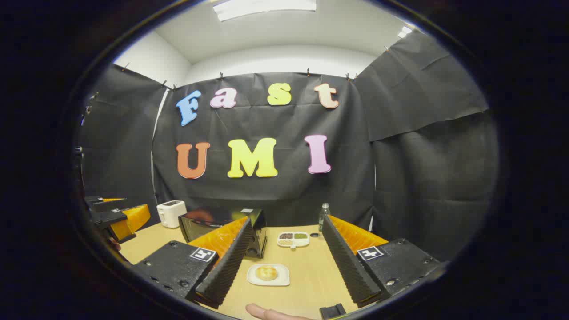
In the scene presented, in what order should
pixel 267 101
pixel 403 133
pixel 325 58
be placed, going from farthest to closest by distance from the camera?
1. pixel 325 58
2. pixel 267 101
3. pixel 403 133

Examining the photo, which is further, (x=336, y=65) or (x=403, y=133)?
(x=336, y=65)

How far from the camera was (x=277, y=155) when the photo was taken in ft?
3.29

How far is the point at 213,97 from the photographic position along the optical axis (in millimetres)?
1017

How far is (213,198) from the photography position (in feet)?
3.03

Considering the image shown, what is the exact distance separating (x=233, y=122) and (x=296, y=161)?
0.60m

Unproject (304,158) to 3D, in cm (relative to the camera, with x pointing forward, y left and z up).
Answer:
(98.7, -12.9, 4.1)

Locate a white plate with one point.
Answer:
(255,279)

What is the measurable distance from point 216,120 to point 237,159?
0.41 metres

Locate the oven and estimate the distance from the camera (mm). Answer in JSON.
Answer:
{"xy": [213, 224], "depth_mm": 440}

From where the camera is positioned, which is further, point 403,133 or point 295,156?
point 295,156

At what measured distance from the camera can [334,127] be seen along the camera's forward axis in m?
1.02

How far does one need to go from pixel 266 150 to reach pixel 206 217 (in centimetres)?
65.5

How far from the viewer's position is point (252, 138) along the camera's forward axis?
101.4cm

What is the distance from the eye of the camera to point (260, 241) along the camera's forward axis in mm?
473

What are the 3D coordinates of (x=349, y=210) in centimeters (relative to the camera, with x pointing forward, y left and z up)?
(94.0, -47.9, -40.6)

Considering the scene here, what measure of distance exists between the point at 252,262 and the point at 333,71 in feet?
6.15

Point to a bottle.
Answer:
(324, 216)

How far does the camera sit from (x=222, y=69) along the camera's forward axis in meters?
1.25

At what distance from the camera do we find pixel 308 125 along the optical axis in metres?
1.04
